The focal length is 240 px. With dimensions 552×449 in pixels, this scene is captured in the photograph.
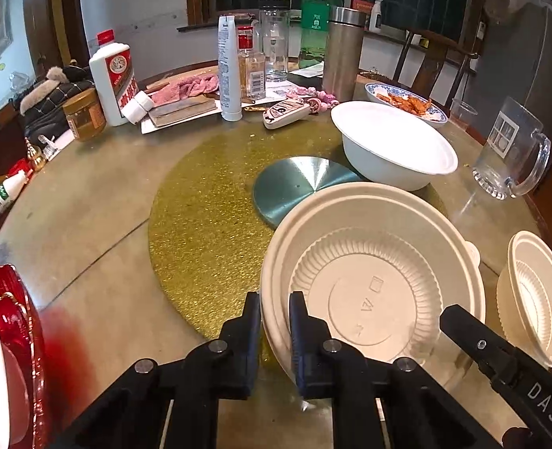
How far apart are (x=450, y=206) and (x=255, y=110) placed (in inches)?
12.88

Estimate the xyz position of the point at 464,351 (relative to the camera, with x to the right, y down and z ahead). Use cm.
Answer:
(10.6, 6.9, 9.1)

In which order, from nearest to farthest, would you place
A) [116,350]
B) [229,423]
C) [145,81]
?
[229,423], [116,350], [145,81]

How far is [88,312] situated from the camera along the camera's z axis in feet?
0.56

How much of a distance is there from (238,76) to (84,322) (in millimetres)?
345

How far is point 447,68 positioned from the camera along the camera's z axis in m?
0.87

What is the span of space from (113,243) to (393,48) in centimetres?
162.0

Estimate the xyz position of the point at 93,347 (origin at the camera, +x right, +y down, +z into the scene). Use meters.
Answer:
(-0.165, 0.109, 0.153)

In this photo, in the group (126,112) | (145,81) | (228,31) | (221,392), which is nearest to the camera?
(221,392)

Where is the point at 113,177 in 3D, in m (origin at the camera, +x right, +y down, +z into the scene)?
(-0.234, -0.070, 0.292)

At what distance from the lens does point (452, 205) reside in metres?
0.28

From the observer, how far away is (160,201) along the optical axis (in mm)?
235

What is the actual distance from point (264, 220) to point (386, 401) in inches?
7.07

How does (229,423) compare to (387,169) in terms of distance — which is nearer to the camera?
(229,423)

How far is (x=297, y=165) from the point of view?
0.27m

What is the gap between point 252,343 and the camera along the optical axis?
0.265 ft

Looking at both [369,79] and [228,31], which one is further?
[369,79]

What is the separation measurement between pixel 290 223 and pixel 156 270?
0.409 feet

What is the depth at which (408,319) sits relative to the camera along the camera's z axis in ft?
0.48

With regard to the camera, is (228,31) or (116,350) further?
(228,31)

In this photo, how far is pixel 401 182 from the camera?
0.717 feet

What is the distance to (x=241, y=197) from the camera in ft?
0.79

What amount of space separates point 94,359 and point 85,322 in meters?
0.04
